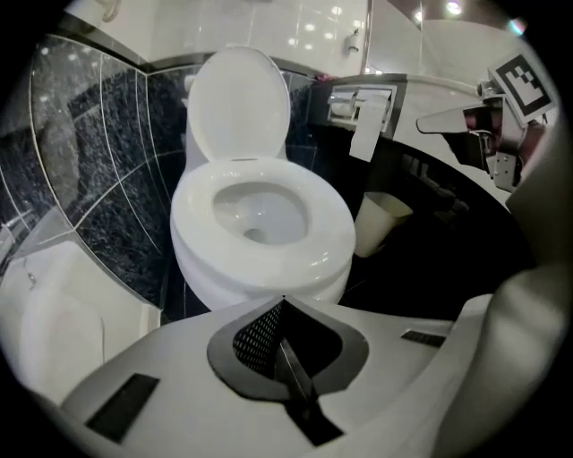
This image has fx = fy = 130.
1. Which one's nearer, the spot at pixel (x=310, y=134) or the pale bin at (x=381, y=219)?
The pale bin at (x=381, y=219).
2. What's the depth to the spot at pixel (x=249, y=134)? (in millimeters)
415 mm.
3. From the camera's point of view, is the spot at pixel (x=254, y=204) or the spot at pixel (x=175, y=171) farther away?
The spot at pixel (x=175, y=171).
4. So how far away from us is the spot at pixel (x=374, y=194) in this picture? (in millimeters)
643 mm.
